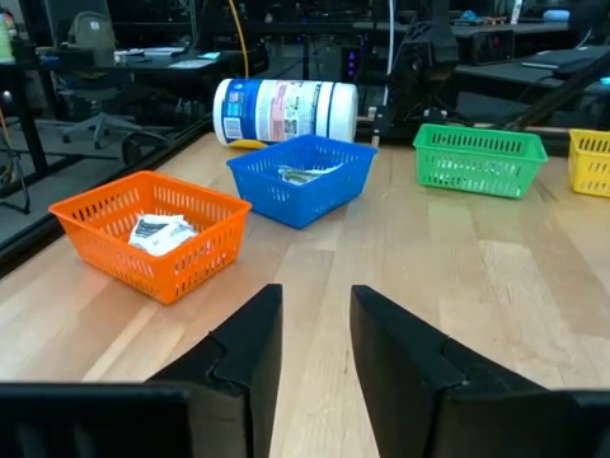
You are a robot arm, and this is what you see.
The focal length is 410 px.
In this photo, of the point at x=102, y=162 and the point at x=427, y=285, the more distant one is the point at x=102, y=162.
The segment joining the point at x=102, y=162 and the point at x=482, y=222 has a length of 133 in.
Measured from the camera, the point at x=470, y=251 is 16 in away.
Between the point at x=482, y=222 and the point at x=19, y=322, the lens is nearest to the point at x=19, y=322.
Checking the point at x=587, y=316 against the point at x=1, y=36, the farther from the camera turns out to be the point at x=1, y=36.
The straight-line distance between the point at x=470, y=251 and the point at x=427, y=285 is 3 in.
